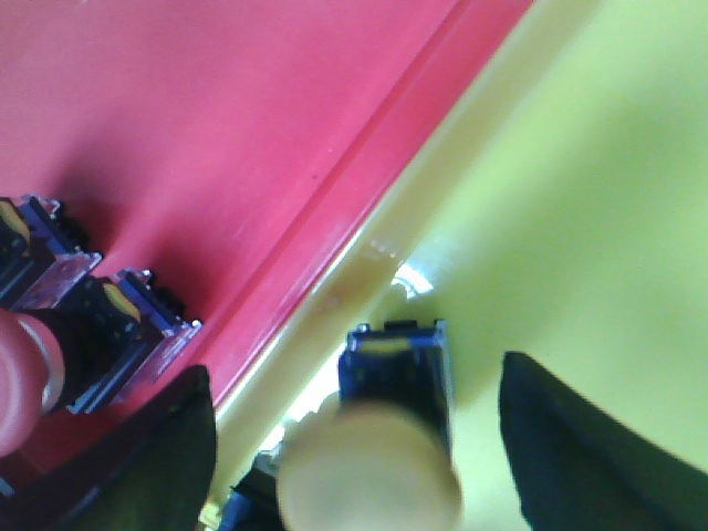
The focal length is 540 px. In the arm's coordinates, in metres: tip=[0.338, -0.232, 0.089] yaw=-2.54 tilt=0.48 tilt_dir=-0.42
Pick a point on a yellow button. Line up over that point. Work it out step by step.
Yellow button: pixel (371, 477)
Where the gripper would land: (361, 401)
Offset right in the picture ≈ 0.004 m
Offset up in the picture ≈ -0.011 m
Picture right, in the arm's axes = (cos(yaw), sin(yaw)) = (cos(-2.54), sin(-2.54)) = (-0.824, -0.566)
Picture up, in the arm's axes = (-sin(yaw), cos(yaw)) = (0.566, -0.824)
Move = offset right * picture right + offset up * picture up = 0.004 * (-0.824, -0.566) + (-0.011) * (0.566, -0.824) = (-0.010, 0.007) m
Goal = tip + move = (0.338, -0.232) + (-0.010, 0.007) = (0.328, -0.225) m
Distance to move = sqrt((-0.010)^2 + 0.007^2) = 0.012 m
Lined up before moving (within 0.02 m)? 0.012 < 0.02, so yes
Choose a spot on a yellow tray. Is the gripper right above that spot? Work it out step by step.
Yellow tray: pixel (575, 199)
Where the gripper would land: (361, 401)
Offset right in the picture ≈ 0.053 m
Offset up in the picture ≈ 0.049 m
Picture right, in the arm's axes = (cos(yaw), sin(yaw)) = (cos(-2.54), sin(-2.54)) = (-0.824, -0.566)
Picture up, in the arm's axes = (-sin(yaw), cos(yaw)) = (0.566, -0.824)
Move = offset right * picture right + offset up * picture up = 0.053 * (-0.824, -0.566) + 0.049 * (0.566, -0.824) = (-0.016, -0.070) m
Goal = tip + move = (0.338, -0.232) + (-0.016, -0.070) = (0.322, -0.302) m
Distance to move = sqrt((-0.016)^2 + (-0.070)^2) = 0.072 m
Lined up (within 0.02 m)? 0.072 >= 0.02, so no
